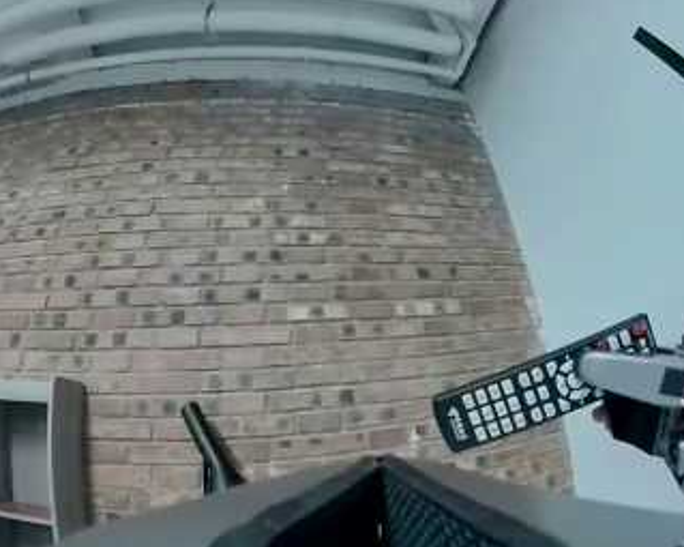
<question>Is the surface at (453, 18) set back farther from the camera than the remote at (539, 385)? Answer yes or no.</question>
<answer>yes</answer>
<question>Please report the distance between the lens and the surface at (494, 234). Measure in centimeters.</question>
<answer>Looks like 108.6 cm.</answer>
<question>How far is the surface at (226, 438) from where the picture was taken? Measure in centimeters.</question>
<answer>Depth: 70.5 cm.</answer>
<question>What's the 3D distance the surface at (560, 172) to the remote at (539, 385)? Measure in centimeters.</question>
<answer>Roughly 99.5 cm in a straight line.</answer>
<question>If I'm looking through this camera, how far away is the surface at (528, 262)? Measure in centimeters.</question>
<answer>It's roughly 105.2 cm from the lens.</answer>
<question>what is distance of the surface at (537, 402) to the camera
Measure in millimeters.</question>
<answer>It's roughly 212 mm from the lens.</answer>
